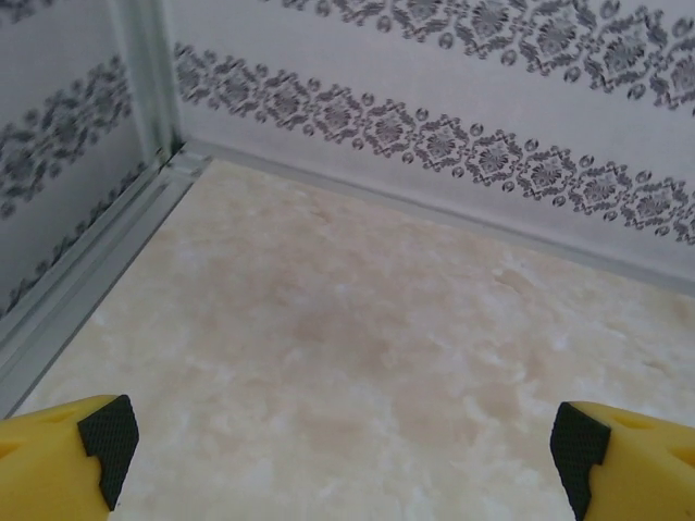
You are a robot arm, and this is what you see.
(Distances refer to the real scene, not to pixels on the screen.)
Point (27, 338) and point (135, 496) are 16.3 cm apart.
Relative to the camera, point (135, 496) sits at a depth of 27.8 cm.
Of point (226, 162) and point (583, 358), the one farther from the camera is point (226, 162).
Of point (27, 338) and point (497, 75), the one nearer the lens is point (27, 338).
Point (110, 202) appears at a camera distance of 49.3 cm.
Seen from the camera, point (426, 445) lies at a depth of 33.0 cm.
